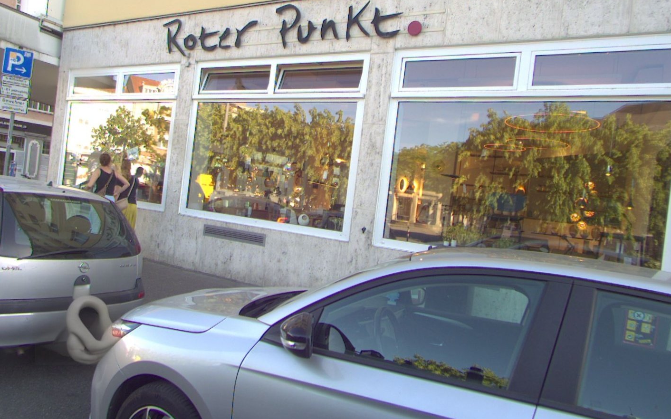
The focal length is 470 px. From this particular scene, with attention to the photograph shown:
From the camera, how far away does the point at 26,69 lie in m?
7.11

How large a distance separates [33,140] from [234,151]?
12.9 m

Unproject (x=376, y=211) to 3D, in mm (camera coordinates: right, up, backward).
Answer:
(549, -19, -6496)

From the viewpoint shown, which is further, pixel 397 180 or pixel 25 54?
pixel 25 54

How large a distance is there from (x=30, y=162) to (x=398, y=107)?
81.1 ft

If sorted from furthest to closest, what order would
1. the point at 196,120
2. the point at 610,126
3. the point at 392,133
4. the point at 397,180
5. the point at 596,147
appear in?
the point at 596,147 > the point at 610,126 > the point at 196,120 > the point at 397,180 > the point at 392,133

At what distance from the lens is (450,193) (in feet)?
37.7

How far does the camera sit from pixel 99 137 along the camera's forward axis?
10.4m

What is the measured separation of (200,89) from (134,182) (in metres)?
1.97

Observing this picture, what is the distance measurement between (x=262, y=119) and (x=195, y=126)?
811cm

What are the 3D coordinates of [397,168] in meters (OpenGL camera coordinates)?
(0.87, 0.56, -6.74)

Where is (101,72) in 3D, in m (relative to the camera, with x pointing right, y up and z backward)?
(-4.75, 2.67, -9.12)

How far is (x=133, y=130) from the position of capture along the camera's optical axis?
11252 millimetres

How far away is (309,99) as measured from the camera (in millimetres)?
7017

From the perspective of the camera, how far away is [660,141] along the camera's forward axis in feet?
25.7

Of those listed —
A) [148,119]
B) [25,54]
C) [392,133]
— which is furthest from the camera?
[148,119]

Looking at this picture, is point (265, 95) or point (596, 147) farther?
point (596, 147)

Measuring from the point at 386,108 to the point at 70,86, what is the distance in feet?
23.5

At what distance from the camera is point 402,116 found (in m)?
6.86

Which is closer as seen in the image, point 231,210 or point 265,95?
point 265,95

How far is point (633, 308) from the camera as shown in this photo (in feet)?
5.47

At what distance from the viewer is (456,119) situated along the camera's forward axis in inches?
454

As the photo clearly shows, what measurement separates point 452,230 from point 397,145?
18.1ft
